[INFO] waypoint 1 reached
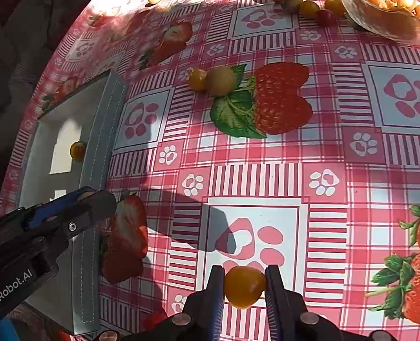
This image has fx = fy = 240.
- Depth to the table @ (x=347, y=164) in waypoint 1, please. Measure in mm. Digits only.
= 141
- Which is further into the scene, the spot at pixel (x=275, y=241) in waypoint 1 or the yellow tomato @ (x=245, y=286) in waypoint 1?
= spot at pixel (x=275, y=241) in waypoint 1
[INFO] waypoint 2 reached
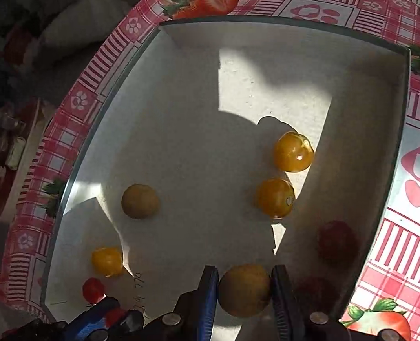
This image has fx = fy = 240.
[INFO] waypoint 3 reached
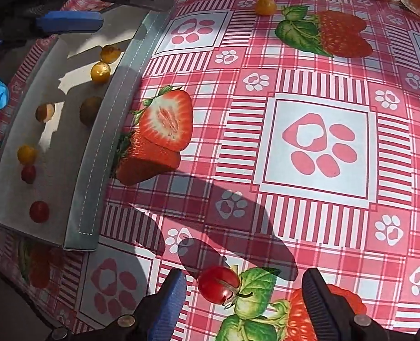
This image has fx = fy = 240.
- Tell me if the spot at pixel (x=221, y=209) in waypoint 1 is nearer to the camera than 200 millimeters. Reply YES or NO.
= YES
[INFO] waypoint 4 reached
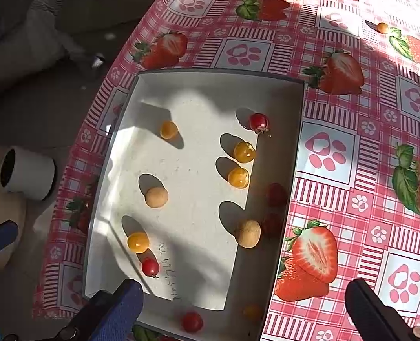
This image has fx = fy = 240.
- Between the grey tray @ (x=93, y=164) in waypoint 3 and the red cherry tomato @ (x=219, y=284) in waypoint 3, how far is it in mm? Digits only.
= 123
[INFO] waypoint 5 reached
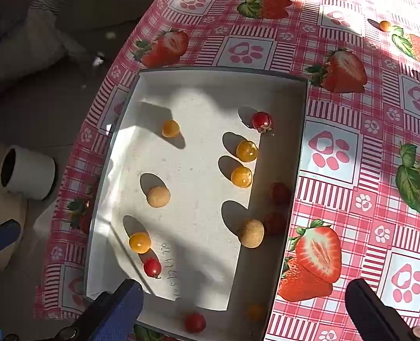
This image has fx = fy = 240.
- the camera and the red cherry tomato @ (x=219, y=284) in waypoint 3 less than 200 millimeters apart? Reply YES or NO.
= YES
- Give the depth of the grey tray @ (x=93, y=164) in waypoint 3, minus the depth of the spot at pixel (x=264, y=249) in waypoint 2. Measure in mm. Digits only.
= 36
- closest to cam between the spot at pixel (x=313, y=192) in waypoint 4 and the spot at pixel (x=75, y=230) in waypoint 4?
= spot at pixel (x=313, y=192) in waypoint 4
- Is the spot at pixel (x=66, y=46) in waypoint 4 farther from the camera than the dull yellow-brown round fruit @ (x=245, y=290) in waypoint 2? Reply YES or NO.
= YES
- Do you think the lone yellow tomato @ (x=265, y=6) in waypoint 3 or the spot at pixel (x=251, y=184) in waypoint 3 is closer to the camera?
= spot at pixel (x=251, y=184) in waypoint 3
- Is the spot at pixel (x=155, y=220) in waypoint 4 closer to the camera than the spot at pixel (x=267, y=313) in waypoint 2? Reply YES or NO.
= NO
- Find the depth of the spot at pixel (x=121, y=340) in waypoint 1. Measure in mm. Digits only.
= 60
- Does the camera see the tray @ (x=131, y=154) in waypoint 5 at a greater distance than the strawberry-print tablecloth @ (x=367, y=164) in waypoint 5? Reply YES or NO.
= YES
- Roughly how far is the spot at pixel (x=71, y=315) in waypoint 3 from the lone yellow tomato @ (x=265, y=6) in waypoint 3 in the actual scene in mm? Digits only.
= 323
